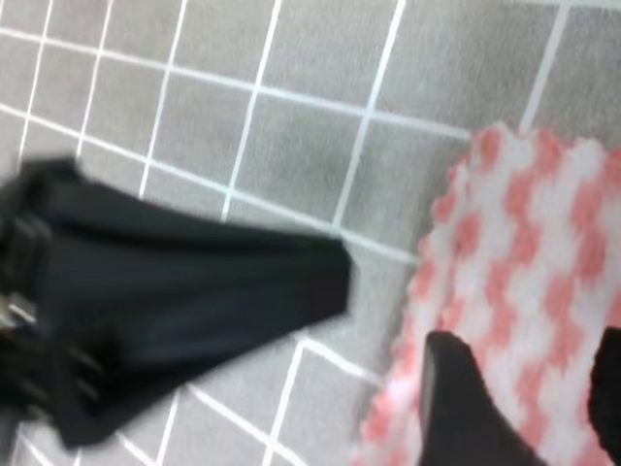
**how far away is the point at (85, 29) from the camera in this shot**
27 cm.

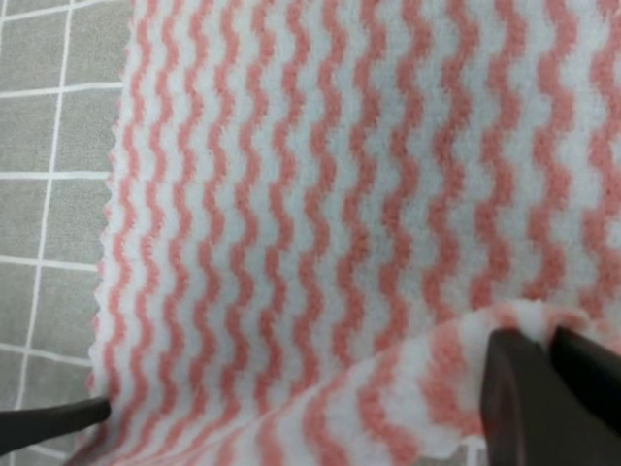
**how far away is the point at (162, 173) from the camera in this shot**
23 cm.

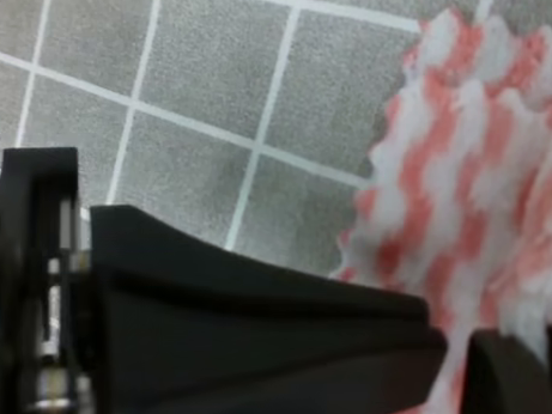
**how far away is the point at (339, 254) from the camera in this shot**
18 cm.

